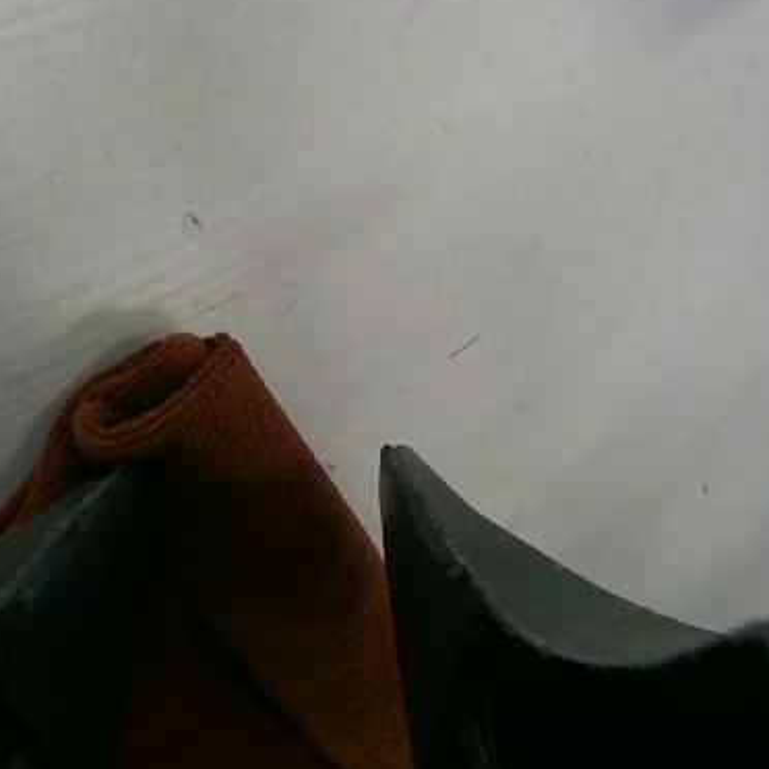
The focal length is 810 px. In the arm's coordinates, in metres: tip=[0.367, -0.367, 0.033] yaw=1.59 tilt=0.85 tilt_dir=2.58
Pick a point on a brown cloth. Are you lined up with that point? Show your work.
Brown cloth: at (263, 703)
Going straight down, the gripper lands at: (266, 456)
Offset right in the image: about 0.006 m
Offset up in the image: about -0.059 m
Image right, in the arm's axes = (cos(yaw), sin(yaw)) = (cos(1.59), sin(1.59)) = (-0.019, 1.000)
Image up, in the arm's axes = (-sin(yaw), cos(yaw)) = (-1.000, -0.019)
Move = offset right * image right + offset up * image up = 0.006 * (-0.019, 1.000) + (-0.059) * (-1.000, -0.019) = (0.059, 0.007) m
New position = tip + move = (0.367, -0.367) + (0.059, 0.007) = (0.426, -0.360) m
Distance to move = sqrt(0.059^2 + 0.007^2) = 0.059 m
Lined up (within 0.02 m)? 0.059 >= 0.02, so no
